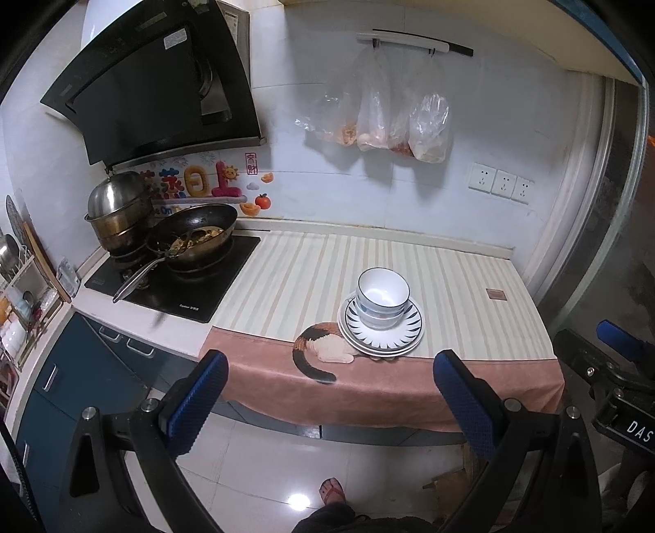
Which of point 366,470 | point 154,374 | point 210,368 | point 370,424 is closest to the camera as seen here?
point 210,368

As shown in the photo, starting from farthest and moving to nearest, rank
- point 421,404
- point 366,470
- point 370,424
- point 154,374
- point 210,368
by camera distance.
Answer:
point 366,470, point 154,374, point 370,424, point 421,404, point 210,368

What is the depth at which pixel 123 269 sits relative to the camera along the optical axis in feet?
2.322

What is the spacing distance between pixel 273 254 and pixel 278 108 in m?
0.465

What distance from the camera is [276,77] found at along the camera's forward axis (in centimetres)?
54.2

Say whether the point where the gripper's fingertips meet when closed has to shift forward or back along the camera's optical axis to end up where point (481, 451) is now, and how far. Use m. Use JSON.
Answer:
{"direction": "back", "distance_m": 0.072}

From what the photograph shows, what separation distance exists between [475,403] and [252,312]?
596 mm

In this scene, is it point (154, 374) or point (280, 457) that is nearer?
point (154, 374)

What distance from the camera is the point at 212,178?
79.7 centimetres

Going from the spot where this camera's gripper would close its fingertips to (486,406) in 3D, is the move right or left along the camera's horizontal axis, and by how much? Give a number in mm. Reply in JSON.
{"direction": "right", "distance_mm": 54}

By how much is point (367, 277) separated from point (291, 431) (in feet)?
2.663

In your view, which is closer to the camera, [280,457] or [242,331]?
[242,331]

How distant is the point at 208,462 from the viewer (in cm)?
84.7

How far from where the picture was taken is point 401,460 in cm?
90.0

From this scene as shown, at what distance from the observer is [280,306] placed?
0.629 metres

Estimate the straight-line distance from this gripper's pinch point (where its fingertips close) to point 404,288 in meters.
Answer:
0.424

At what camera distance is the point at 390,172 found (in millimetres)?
714

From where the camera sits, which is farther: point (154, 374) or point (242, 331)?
point (154, 374)

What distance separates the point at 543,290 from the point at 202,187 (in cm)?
133.8

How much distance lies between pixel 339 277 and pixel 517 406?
660mm

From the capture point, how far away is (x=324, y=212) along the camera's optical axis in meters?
0.843

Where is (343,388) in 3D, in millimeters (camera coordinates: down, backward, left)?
(221, -472, -26)

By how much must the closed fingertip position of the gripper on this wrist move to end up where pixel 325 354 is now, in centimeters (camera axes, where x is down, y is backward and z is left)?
(12.8, -39.6, 1.1)

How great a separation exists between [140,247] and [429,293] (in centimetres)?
99.8

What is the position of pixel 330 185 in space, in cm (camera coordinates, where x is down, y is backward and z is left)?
(-30.2, -77.3, 0.0)

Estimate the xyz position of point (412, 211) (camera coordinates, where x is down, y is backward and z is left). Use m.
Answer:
(-0.224, -0.791, -0.274)

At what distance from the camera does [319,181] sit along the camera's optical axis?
76.9 cm
